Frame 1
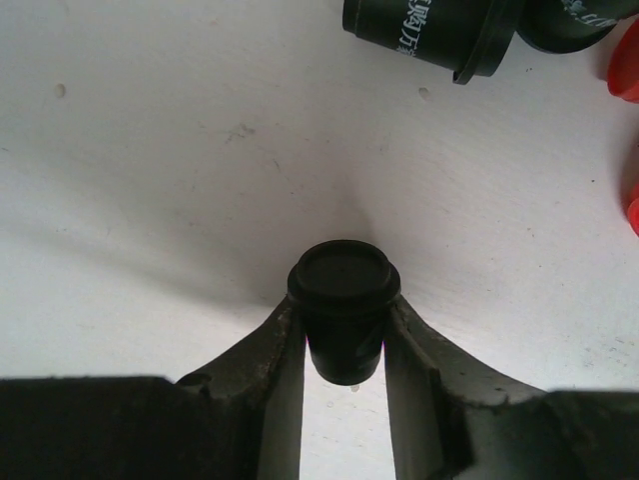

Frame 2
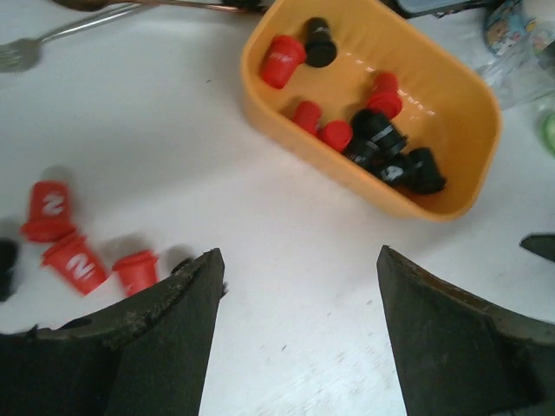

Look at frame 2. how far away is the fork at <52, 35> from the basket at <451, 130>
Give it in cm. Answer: 40.6
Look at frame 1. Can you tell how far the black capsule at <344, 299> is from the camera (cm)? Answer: 12.0
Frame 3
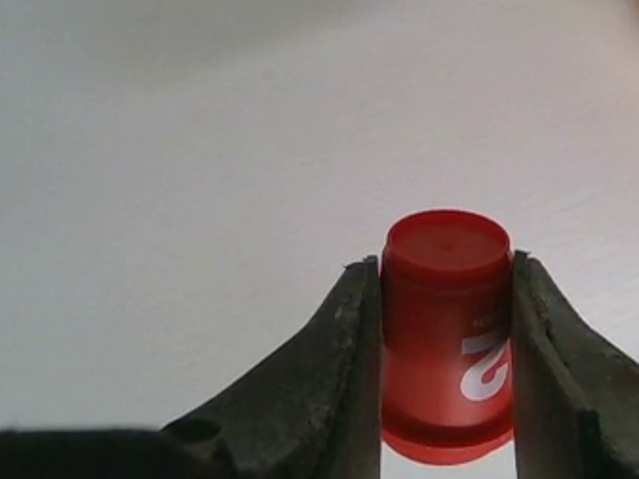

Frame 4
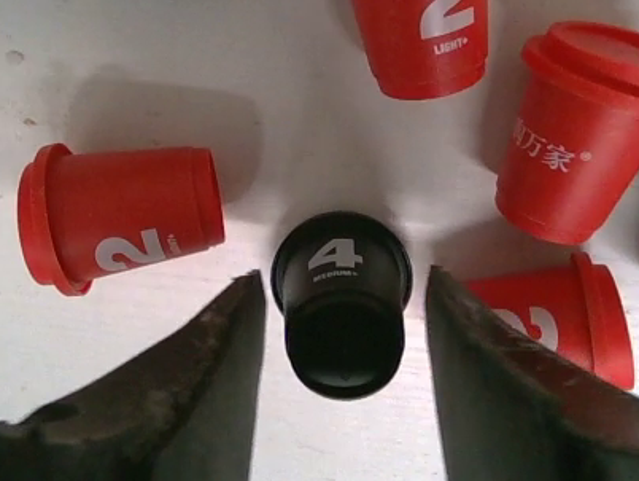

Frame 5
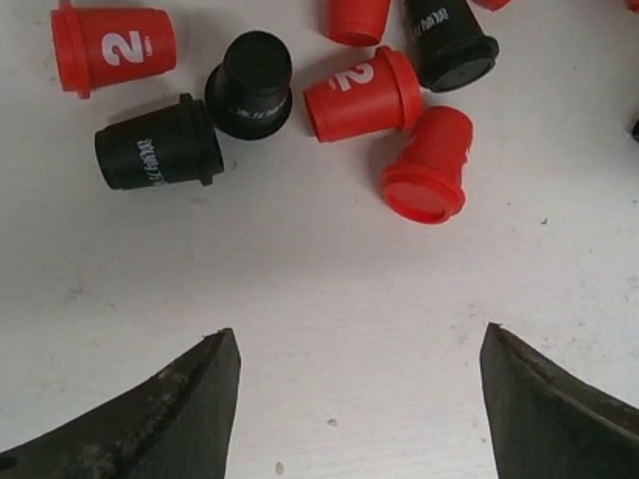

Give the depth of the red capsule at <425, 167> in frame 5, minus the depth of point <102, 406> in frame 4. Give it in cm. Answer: 16.1
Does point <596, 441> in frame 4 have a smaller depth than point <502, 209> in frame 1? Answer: Yes.
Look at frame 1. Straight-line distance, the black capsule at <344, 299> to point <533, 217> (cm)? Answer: 7.9
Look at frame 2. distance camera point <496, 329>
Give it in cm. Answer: 6.8
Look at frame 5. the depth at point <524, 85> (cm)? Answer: 29.3
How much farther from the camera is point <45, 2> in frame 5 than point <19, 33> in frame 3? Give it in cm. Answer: 3.3
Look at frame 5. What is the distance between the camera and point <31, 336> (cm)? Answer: 23.8
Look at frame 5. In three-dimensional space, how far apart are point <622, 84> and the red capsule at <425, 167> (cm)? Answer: 13.4
